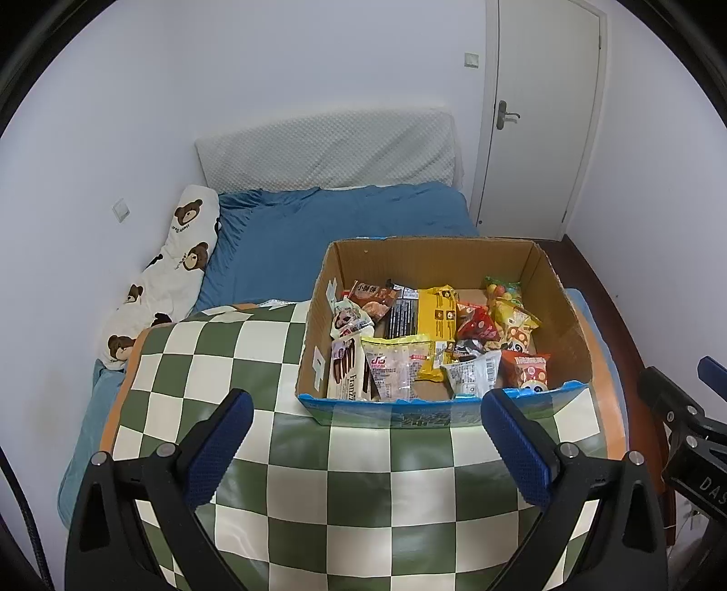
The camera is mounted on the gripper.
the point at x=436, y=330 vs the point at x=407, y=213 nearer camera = The point at x=436, y=330.
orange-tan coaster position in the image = Can't see any orange-tan coaster.
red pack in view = Yes.
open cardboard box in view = Yes.
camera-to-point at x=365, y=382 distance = 340 mm.
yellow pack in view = Yes.
